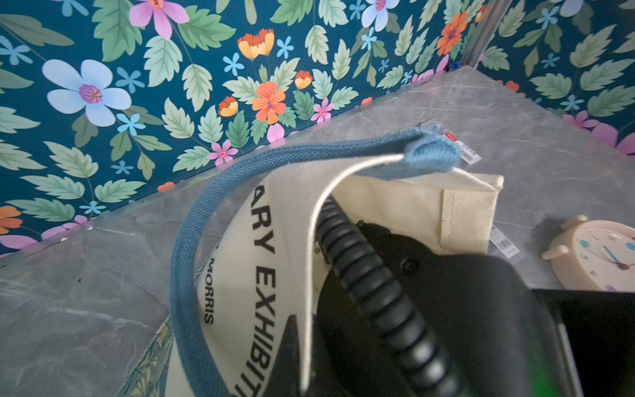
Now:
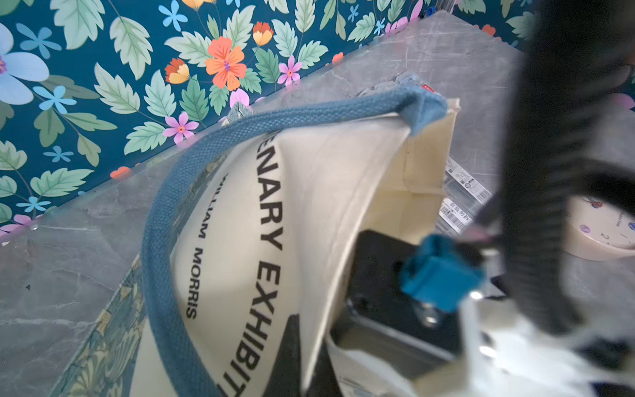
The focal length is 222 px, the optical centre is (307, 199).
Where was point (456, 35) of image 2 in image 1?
[480, 89]
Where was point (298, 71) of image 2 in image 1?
[330, 111]
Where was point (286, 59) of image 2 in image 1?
[320, 100]
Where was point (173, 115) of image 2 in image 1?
[218, 142]
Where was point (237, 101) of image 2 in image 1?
[274, 133]
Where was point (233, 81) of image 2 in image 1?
[273, 116]
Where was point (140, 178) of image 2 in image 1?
[183, 193]
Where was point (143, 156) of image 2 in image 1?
[187, 174]
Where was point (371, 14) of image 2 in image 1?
[400, 66]
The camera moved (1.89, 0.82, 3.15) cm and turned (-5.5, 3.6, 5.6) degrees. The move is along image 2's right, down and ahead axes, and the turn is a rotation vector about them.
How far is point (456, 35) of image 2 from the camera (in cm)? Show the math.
In image 1: (480, 89)
Lens distortion: small, but non-square pixels can throw off triangulation
Estimated depth ≈ 52.3 cm
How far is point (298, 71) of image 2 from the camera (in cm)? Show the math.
In image 1: (330, 111)
Lens distortion: small, but non-square pixels can throw off triangulation
Estimated depth ≈ 47.5 cm
